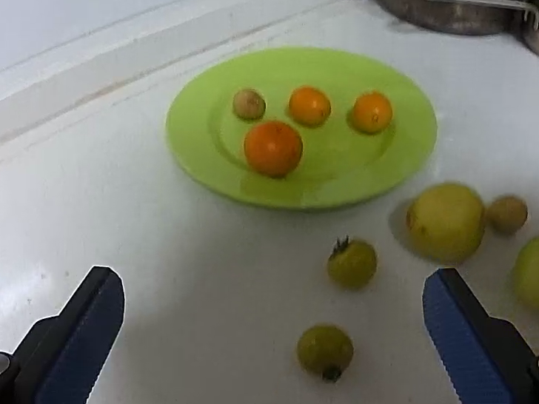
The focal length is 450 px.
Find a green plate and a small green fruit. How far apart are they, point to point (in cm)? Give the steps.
Green plate: pixel (346, 166), depth ≈ 34.1 cm
Small green fruit: pixel (354, 259), depth ≈ 25.1 cm
Difference in the image plane ≈ 5.1 cm
Depth difference = 34.1 - 25.1 = 9.0 cm
Distance = √(difference in the image plane² + depth difference²) = √(5.1² + 9.0²) = 10.3 cm
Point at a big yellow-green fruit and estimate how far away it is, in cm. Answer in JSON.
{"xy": [445, 219], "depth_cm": 25.1}
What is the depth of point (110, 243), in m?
0.296
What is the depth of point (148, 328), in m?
0.244
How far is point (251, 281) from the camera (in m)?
0.270
